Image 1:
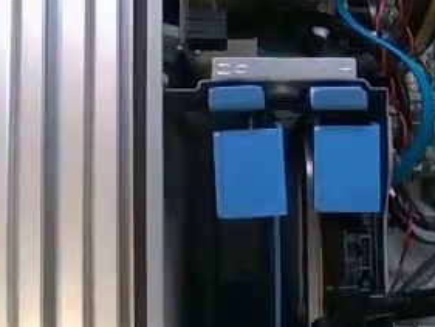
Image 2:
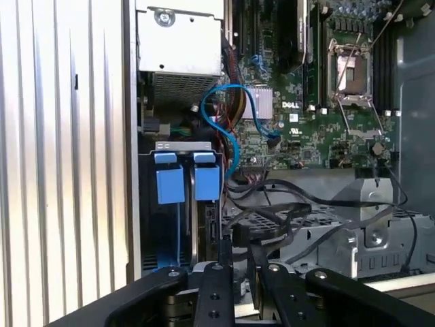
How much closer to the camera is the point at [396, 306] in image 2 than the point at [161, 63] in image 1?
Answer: 95 mm
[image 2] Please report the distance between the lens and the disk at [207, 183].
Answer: 216 mm
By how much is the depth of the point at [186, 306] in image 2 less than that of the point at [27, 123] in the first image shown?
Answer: 241 mm
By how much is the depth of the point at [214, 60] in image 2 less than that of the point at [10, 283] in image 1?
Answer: 126 mm
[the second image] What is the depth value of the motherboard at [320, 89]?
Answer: 370 mm
